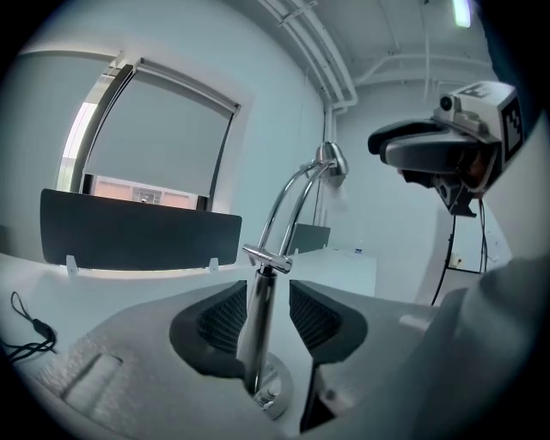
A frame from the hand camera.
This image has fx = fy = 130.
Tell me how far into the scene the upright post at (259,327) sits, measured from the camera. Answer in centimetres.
about 10.1 cm
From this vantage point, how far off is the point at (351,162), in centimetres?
about 145.0 cm
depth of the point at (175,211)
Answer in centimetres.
about 39.2 cm
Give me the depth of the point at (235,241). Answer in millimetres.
about 585 mm
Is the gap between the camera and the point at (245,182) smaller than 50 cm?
no
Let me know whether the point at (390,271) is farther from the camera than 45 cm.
yes
